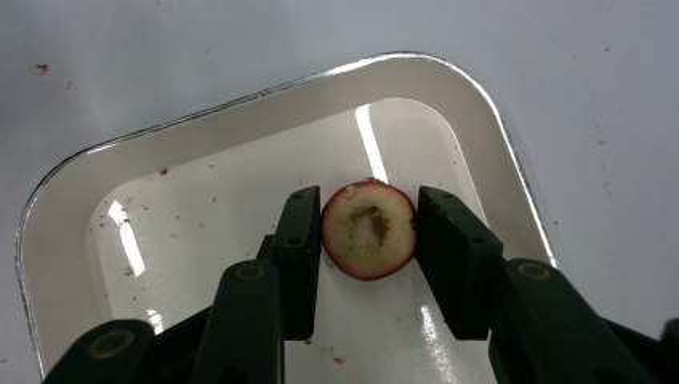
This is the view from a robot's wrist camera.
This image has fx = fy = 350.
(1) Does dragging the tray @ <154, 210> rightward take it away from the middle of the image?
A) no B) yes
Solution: A
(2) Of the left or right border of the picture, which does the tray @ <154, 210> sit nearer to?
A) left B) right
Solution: A
